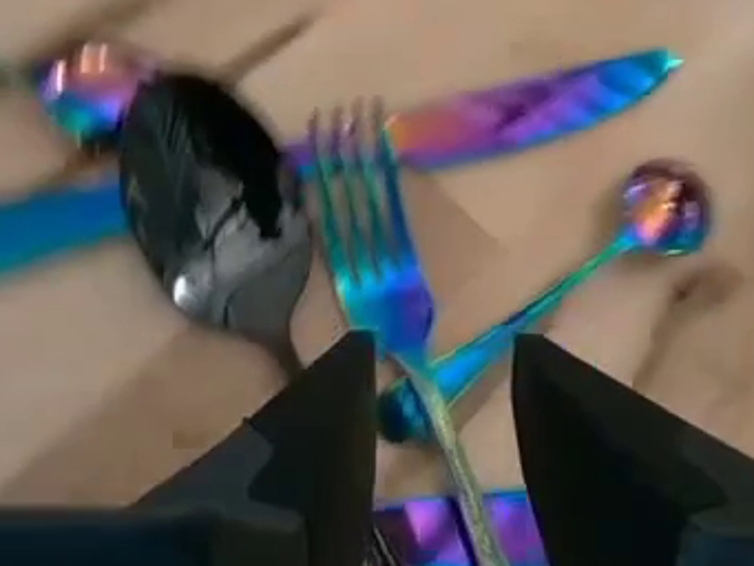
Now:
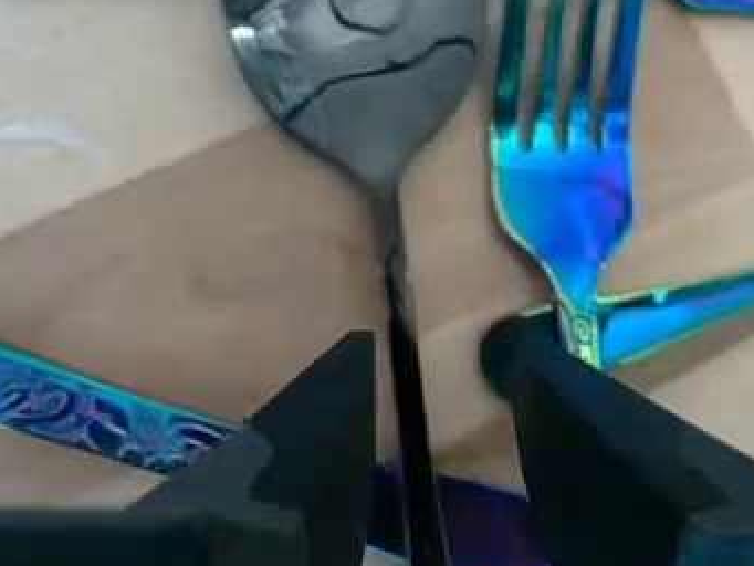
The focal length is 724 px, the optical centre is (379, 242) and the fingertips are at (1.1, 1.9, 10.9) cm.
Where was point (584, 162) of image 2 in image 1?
[396, 283]
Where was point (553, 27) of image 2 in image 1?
[351, 206]
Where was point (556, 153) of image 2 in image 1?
[377, 283]
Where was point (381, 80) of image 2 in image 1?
[258, 275]
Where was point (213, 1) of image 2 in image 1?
[132, 266]
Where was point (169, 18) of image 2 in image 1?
[97, 285]
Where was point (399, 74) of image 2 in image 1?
[272, 272]
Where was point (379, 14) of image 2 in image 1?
[254, 246]
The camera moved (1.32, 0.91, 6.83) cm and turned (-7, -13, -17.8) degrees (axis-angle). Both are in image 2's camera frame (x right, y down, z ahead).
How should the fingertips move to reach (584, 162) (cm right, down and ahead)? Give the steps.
Match in image 1: (396, 283)
Lens distortion: small
Corrected for the turn = (396, 283) rotated by (7, 13, 17.8) degrees = (562, 225)
Shift in y = 225 - 162 = 63 px
Pixels from centre = 225 - 242 = -17 px
Depth = (focal length * move down - pixels from centre * move ahead) / shift = (724 * 0.91 - (-17) * 6.83) / 63 = (658.84 - (-116.11)) / 63 = 774.95 / 63 = 12.3 cm
Right of the camera = (x - centre x) * depth / focal length = (584 - 379) * 12.3 / 724 = 3.5 cm
Down from the camera = (y - centre y) * depth / focal length = (162 - 242) * 12.3 / 724 = -1.4 cm
Offset = (right, down, depth) - fingertips = (3.5, -1.4, 12.3) - (1.1, 1.9, 10.9) = (2.4, -3.3, 1.4) cm
Between the fingers? no
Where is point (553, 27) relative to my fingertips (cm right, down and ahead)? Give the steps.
Match in image 1: (351, 206)
Lens distortion: small
Corrected for the turn = (351, 206) rotated by (7, 13, 17.8) degrees = (542, 135)
Shift in y = 135 - 27 = 108 px
Pixels from centre = 135 - 242 = -107 px
Depth = (focal length * move down - pixels from centre * move ahead) / shift = (724 * 0.91 - (-107) * 6.83) / 108 = (658.84 - (-730.81)) / 108 = 1389.65 / 108 = 12.9 cm
Right of the camera = (x - centre x) * depth / focal length = (553 - 379) * 12.9 / 724 = 3.1 cm
Down from the camera = (y - centre y) * depth / focal length = (27 - 242) * 12.9 / 724 = -3.8 cm
Offset = (right, down, depth) - fingertips = (3.1, -3.8, 12.9) - (1.1, 1.9, 10.9) = (2.0, -5.7, 2.0) cm
Between the fingers? no
